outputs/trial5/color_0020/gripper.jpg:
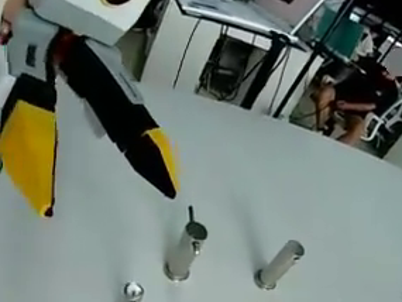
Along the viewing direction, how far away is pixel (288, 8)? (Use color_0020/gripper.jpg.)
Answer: Close to 656 mm.
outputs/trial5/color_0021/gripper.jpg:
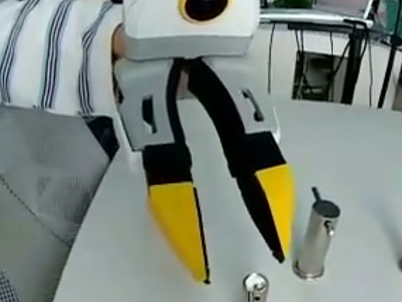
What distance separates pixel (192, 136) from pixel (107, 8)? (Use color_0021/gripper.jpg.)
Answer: Roughly 236 mm.
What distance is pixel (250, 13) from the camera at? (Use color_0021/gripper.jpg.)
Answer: Depth: 154 mm.
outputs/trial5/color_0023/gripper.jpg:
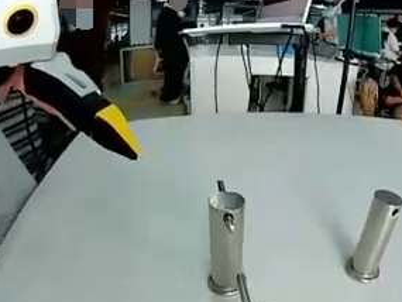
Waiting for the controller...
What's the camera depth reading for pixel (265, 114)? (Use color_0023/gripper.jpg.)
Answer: Somewhere near 543 mm.
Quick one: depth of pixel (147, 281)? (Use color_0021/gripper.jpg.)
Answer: About 212 mm.
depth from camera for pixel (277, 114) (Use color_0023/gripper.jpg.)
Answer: Maybe 544 mm.
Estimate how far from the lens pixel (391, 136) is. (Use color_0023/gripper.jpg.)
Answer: About 467 mm from the camera.
